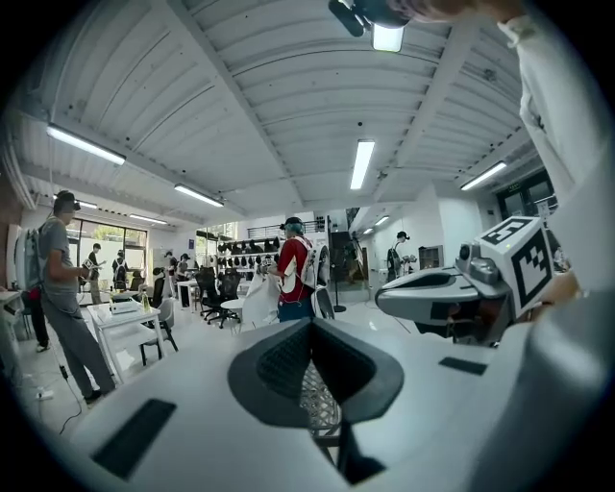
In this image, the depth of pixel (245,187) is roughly 2.88 m.
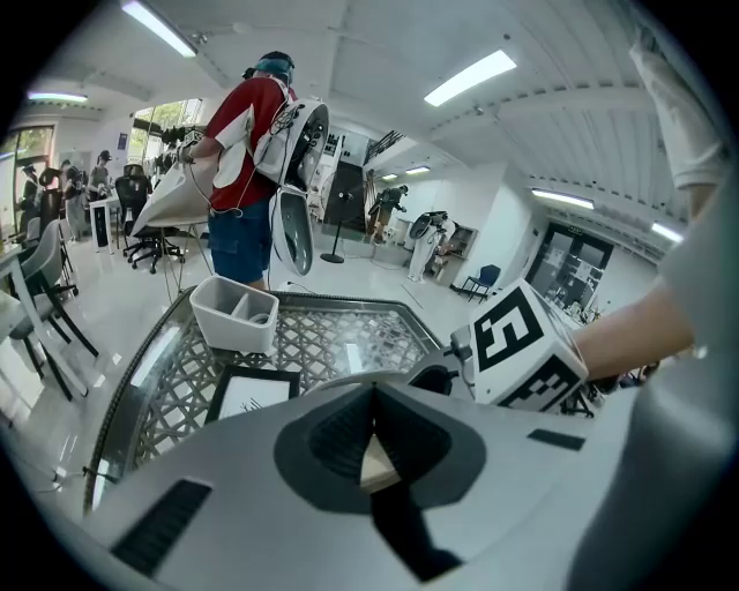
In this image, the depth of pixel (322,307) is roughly 0.43 m.
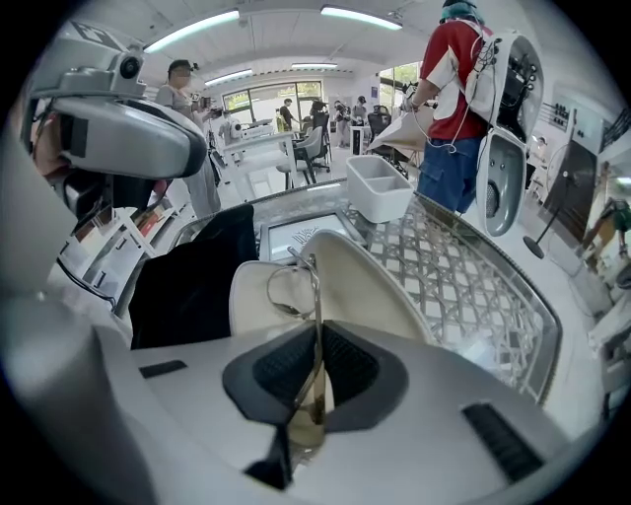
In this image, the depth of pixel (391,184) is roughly 0.27 m.
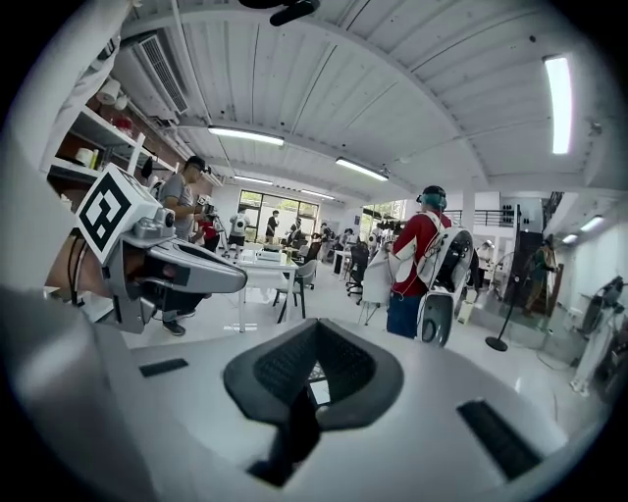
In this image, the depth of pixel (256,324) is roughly 1.56 m.
